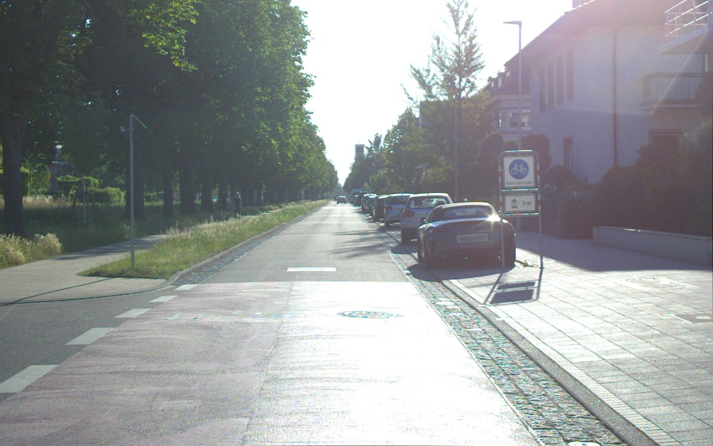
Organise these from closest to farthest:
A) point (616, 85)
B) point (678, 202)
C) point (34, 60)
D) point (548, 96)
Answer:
point (678, 202) < point (34, 60) < point (616, 85) < point (548, 96)

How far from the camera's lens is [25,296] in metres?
19.7

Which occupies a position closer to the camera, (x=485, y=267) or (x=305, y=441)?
(x=305, y=441)

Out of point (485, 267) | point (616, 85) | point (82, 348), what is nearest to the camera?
point (82, 348)

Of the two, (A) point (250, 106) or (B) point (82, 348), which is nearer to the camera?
(B) point (82, 348)

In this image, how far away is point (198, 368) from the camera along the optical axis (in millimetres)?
11331

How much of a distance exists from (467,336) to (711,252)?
9844 mm

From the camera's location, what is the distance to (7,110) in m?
35.1

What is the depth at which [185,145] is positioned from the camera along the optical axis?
2557 inches

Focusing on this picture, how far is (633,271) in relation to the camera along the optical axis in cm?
2189

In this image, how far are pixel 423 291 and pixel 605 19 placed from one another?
28019 millimetres

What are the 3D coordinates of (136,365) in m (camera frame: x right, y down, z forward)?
(-1.96, 1.32, 11.47)

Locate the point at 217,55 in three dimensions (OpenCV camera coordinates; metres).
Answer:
(-5.61, -6.64, 52.17)

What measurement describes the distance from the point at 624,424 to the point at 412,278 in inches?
610

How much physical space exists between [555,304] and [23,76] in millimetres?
20816

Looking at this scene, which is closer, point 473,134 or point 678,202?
point 678,202

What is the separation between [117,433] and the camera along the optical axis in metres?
8.34

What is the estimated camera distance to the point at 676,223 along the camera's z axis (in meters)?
30.1

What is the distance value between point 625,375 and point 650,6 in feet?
126

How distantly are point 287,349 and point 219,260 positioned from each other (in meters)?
17.3

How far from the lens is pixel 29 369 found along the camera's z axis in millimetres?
11515

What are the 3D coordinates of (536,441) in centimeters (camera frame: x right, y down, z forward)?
(115, 140, 807)

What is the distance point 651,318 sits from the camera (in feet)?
47.5
